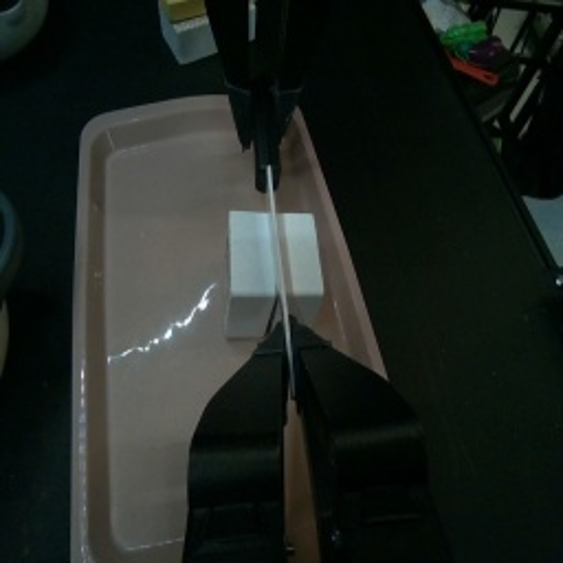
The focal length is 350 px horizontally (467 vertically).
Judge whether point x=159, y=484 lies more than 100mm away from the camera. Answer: Yes
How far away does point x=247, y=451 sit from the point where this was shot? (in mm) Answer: 71
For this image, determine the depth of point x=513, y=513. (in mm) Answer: 175
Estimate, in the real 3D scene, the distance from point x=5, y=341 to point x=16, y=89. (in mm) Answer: 161
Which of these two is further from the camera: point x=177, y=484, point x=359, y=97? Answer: point x=359, y=97
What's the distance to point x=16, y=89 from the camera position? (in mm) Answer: 243
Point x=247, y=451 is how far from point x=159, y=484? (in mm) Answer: 108
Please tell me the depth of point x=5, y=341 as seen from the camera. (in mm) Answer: 160
